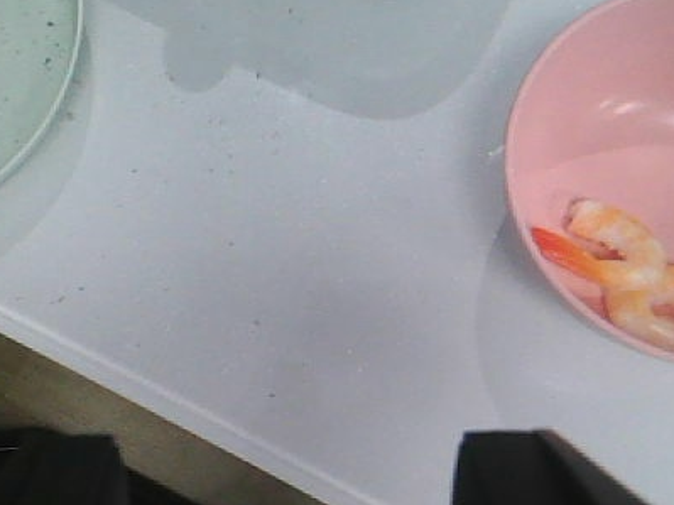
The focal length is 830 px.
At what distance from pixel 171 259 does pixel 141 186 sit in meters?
0.034

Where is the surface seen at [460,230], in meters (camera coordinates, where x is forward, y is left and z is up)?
(0.344, -0.050, 0.009)

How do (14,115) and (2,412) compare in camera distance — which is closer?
(14,115)

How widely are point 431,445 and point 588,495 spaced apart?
234mm

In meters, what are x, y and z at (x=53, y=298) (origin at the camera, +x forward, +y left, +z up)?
(0.332, 0.116, -0.019)

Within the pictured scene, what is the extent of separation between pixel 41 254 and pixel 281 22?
0.470 feet

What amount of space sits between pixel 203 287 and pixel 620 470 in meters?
0.174

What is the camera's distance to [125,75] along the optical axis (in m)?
0.357

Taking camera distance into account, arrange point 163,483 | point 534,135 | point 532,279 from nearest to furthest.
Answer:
point 534,135
point 532,279
point 163,483

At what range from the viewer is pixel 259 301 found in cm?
33.5

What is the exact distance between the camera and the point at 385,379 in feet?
1.076

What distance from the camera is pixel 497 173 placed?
0.351 meters

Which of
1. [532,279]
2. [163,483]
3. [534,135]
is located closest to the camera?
[534,135]

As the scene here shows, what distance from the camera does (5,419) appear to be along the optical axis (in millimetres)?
1078

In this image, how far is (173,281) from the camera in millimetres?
335

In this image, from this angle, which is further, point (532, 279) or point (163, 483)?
point (163, 483)

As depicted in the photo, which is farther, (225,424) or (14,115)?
(14,115)

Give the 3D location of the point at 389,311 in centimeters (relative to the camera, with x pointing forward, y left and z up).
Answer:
(33.5, -2.1, -2.4)

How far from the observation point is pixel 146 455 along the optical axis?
107.2cm

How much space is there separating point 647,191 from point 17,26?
271 millimetres

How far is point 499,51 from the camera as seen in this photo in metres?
0.364

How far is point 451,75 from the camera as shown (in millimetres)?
361

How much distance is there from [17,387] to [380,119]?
2.919ft
